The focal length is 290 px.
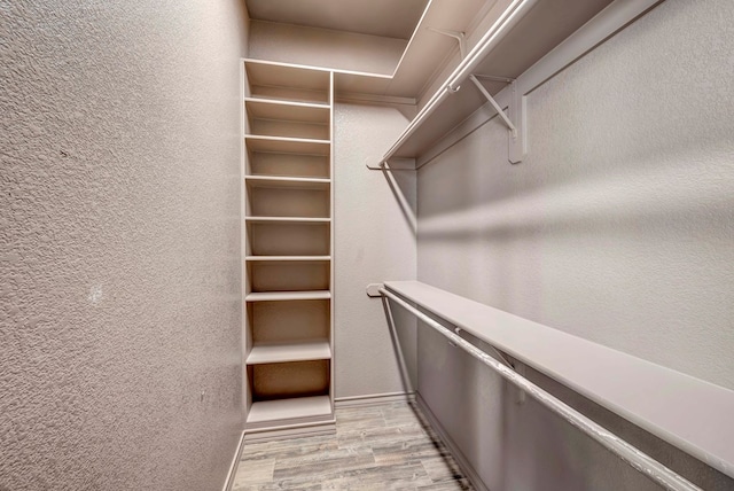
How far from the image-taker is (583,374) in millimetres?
600

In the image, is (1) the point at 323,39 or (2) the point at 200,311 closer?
(2) the point at 200,311

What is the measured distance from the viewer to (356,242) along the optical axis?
7.00ft

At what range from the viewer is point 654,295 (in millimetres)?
664

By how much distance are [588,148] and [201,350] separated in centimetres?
142

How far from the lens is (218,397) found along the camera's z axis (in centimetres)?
128

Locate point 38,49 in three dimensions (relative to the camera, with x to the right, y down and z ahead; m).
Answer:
(-0.47, -0.28, 0.42)

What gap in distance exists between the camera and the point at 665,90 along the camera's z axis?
2.12 ft

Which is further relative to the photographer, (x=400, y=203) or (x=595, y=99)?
(x=400, y=203)

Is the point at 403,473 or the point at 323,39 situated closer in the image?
the point at 403,473

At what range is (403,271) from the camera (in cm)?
220

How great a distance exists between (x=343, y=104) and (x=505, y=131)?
4.29 feet

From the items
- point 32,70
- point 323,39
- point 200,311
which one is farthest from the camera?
point 323,39

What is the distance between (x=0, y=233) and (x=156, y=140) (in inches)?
18.9

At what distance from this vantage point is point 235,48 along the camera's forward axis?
62.7 inches

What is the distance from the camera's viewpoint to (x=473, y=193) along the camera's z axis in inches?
55.1

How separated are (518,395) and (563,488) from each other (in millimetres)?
270

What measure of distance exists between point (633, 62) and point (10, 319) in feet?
4.17

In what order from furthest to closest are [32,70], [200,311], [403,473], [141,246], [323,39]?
[323,39] → [403,473] → [200,311] → [141,246] → [32,70]

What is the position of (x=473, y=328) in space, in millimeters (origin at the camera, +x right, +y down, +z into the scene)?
(321, 252, 888)

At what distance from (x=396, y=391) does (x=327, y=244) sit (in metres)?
1.21

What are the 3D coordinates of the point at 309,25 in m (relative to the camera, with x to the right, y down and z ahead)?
(-0.40, -1.51, 2.02)

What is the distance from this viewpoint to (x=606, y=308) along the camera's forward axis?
0.77 meters
